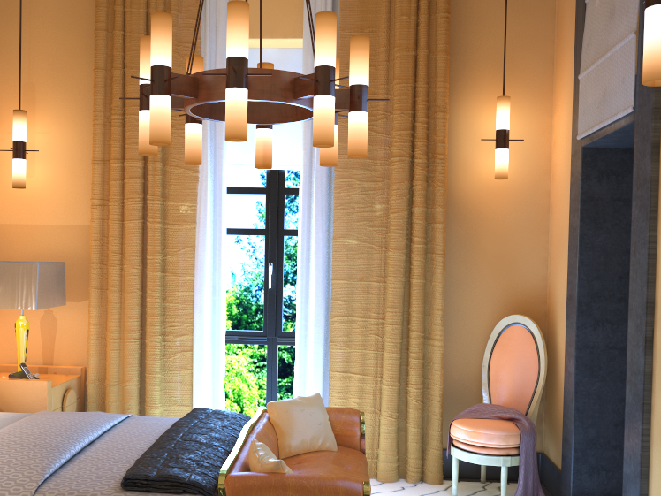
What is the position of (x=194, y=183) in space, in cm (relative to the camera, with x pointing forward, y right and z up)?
(532, -92, 44)

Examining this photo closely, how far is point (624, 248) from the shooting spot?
181 inches

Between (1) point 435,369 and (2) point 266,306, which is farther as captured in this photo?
(2) point 266,306

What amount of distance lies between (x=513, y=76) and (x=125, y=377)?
333 cm

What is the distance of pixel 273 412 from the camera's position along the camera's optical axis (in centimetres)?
435

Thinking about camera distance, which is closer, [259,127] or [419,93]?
[259,127]

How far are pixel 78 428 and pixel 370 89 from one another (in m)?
2.88

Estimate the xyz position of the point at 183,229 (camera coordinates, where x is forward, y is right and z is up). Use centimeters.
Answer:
(531, -100, 13)

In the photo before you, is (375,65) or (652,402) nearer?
(652,402)

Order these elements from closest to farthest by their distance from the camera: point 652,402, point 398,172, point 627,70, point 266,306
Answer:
point 652,402 < point 627,70 < point 398,172 < point 266,306

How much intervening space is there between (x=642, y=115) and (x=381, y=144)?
1970 mm

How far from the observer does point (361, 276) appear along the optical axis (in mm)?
5293

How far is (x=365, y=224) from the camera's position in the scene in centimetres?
529

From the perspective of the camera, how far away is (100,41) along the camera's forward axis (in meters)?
5.31

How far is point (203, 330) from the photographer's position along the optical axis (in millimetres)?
5292

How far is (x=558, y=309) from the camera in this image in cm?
511

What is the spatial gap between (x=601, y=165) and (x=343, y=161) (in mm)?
1625

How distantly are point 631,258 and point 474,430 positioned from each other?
1.56m

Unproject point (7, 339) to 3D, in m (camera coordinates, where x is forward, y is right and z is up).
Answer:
(5.50, -2.32, -0.65)

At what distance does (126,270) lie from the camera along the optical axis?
525 cm

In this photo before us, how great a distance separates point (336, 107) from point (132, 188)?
7.23 feet

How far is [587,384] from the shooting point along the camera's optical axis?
15.0 ft

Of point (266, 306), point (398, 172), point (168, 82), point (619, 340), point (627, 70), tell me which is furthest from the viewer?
point (266, 306)
